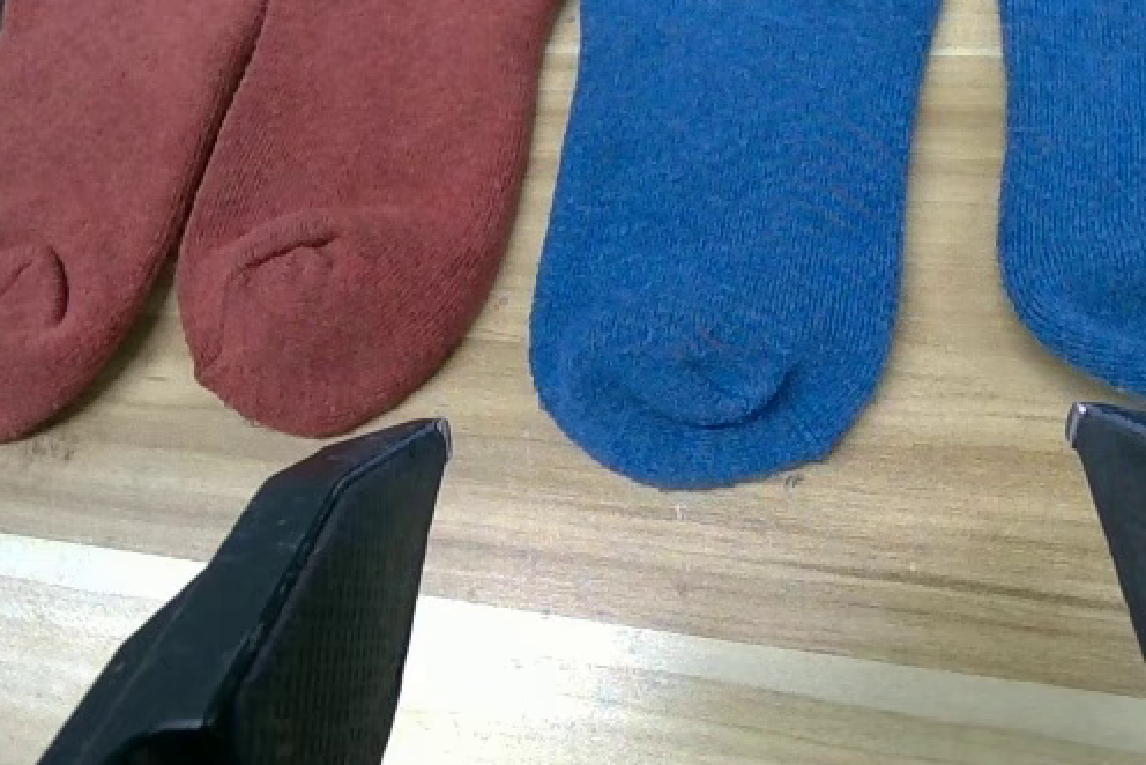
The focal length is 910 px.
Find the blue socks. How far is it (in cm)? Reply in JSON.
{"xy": [733, 188], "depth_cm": 20.7}
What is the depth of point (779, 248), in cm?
19.8
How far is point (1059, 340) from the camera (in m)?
0.18
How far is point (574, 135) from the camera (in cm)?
22.6
